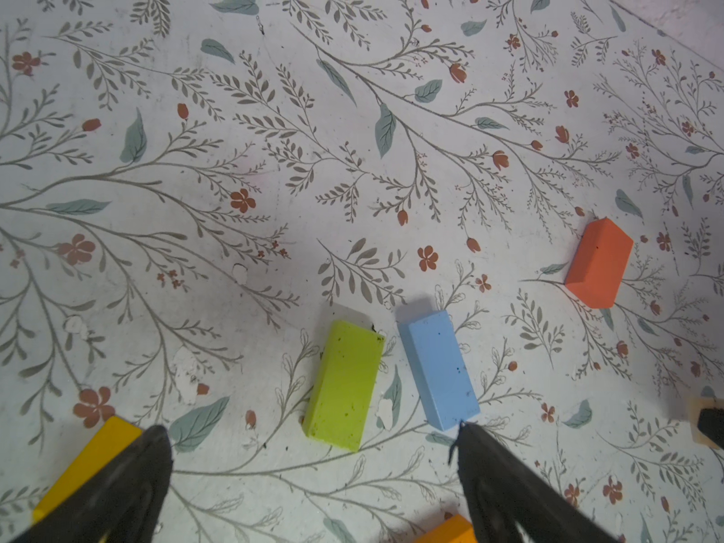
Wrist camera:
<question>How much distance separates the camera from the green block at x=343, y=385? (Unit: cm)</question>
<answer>Roughly 16.8 cm.</answer>
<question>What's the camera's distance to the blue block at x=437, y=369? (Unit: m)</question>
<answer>Roughly 0.192 m.</answer>
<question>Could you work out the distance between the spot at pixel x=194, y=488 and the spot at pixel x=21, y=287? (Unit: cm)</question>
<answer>Roughly 12.9 cm.</answer>
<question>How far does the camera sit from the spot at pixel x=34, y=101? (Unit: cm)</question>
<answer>Roughly 14.5 cm.</answer>
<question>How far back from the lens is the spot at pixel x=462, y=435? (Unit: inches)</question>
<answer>Roughly 3.9 in.</answer>
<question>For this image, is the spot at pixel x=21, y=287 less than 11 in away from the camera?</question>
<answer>Yes.</answer>
